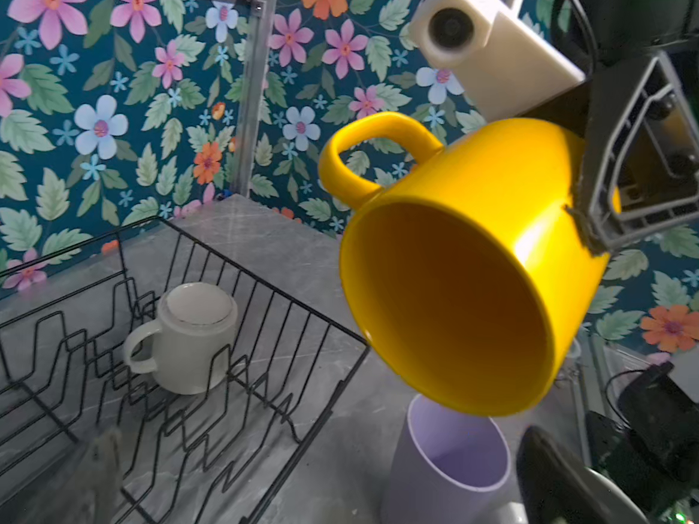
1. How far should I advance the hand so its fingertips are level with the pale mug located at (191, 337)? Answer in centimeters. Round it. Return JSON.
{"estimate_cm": 25}
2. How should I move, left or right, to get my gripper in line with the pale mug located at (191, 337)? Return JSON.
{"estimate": "left"}
